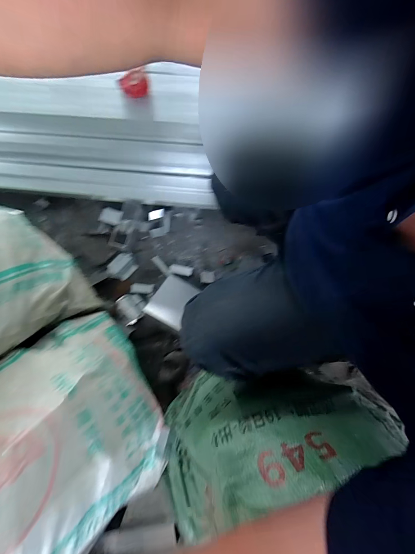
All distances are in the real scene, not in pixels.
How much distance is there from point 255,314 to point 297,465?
221mm

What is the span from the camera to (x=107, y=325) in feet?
2.338

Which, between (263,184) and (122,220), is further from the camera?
(122,220)

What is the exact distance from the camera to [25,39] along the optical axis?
153 mm

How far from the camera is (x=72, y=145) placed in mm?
782

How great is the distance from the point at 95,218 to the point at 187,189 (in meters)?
0.344

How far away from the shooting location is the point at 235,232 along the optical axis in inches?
35.70

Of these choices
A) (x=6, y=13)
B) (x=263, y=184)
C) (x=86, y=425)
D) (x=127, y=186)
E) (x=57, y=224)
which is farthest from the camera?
(x=57, y=224)

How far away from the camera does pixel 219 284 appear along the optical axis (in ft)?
1.601

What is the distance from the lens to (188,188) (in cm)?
82.8

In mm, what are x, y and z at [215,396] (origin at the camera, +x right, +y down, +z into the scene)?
(16, 249, 537)

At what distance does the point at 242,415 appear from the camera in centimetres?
45.1

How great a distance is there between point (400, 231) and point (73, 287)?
2.273 ft

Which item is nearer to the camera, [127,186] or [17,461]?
[17,461]

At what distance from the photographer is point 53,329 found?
0.648 meters

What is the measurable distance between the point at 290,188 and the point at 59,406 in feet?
1.994

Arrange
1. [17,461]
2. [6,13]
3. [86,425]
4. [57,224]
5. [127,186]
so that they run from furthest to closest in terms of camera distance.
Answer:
[57,224]
[127,186]
[86,425]
[17,461]
[6,13]

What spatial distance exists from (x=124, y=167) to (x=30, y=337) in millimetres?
570

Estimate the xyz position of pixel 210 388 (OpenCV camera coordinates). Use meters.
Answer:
(0.006, 0.244, 0.564)

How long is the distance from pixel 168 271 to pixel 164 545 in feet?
2.317

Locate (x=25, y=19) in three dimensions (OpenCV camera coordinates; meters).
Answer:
(-0.102, -0.144, 0.145)

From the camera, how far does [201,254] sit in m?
0.900
